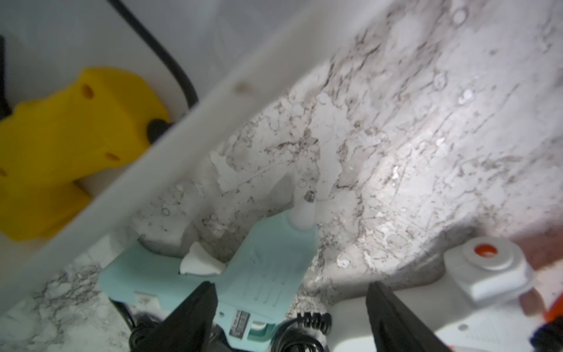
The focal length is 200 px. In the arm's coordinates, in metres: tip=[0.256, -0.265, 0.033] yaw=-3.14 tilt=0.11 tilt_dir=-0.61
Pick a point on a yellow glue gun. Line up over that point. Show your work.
Yellow glue gun: at (70, 144)
Spot straight below the gripper: (288, 283)
Gap right in the image ≈ -0.085 m
Gap up in the image ≈ 0.066 m
Image right, in the arm's axes = (cos(yaw), sin(yaw)) = (cos(-3.14), sin(-3.14)) = (-1.000, -0.002)
Image up, in the arm's axes = (-sin(yaw), cos(yaw)) = (0.002, -1.000)
Move = gap right · image right + gap up · image up = -0.085 · (-1.000, -0.002) + 0.066 · (0.002, -1.000) = (0.085, -0.066) m
New position = tip + move = (0.256, -0.265) + (0.085, -0.066) = (0.341, -0.331) m
Length of the move = √(0.085² + (-0.066)²) = 0.108 m
Already lined up (within 0.02 m)? 0.108 ≥ 0.02, so no
